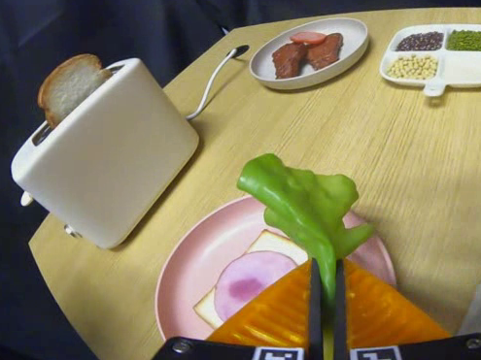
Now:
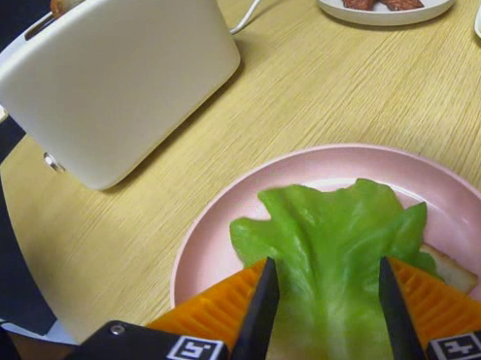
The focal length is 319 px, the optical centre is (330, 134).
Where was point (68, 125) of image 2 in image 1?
[77, 202]
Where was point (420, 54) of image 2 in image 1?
[335, 105]
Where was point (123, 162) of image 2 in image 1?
[124, 226]
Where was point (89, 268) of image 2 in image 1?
[109, 307]
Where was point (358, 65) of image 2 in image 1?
[286, 125]
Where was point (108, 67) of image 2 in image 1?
[96, 159]
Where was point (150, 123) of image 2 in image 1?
[137, 195]
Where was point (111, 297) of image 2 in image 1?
[125, 325]
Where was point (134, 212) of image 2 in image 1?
[136, 262]
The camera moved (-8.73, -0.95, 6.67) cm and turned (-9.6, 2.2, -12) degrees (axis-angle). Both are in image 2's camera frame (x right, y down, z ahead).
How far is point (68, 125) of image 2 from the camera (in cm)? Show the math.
Same point in image 1: (77, 202)
Lens distortion: too large to triangulate
Estimated depth ≈ 18.0 cm
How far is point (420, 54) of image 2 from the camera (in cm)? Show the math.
Same point in image 1: (335, 105)
Lens distortion: too large to triangulate
Estimated depth ≈ 31.3 cm
